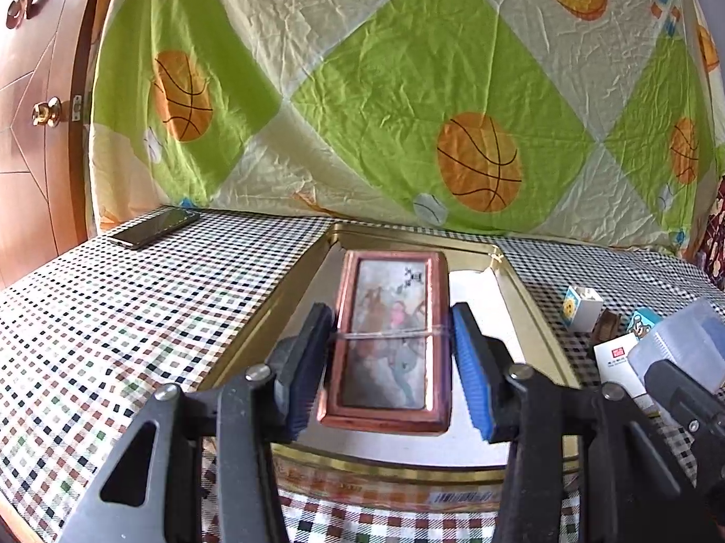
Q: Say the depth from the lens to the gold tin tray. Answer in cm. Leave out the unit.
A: 10.9
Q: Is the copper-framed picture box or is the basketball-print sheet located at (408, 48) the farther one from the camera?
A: basketball-print sheet
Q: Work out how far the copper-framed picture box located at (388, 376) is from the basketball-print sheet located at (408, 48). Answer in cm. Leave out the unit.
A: 46.3
